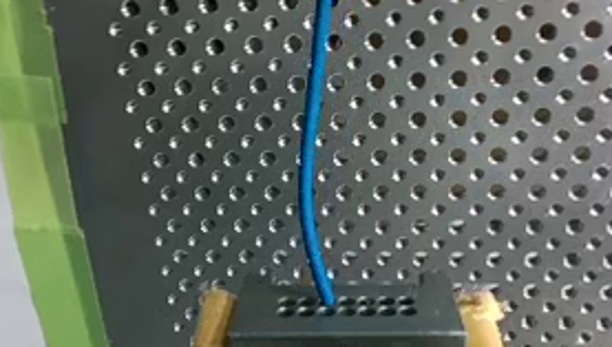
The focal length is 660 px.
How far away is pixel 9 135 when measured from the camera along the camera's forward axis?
36.7 cm

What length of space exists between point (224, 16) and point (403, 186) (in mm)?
122

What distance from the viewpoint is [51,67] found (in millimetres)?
348

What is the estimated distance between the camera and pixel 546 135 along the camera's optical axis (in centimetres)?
32.1

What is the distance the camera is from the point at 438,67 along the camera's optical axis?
31.7 cm

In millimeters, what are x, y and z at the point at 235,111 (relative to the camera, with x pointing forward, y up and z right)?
(342, 31, -36)

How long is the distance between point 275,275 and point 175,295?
0.208 feet

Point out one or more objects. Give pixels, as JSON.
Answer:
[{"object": "black connector", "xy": [345, 337]}, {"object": "blue cable", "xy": [310, 131]}]

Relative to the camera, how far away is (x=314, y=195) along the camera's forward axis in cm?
35.7

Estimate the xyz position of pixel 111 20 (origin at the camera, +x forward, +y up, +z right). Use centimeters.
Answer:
(33.1, 7.3, -9.3)

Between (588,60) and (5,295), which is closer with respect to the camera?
(588,60)

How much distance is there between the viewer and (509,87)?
31.5 cm

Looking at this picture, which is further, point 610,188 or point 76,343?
point 76,343

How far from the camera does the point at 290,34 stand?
12.52 inches

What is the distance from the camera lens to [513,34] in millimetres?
303

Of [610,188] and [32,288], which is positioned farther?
[32,288]

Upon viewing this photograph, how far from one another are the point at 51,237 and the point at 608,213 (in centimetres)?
30.5

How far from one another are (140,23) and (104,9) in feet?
0.059
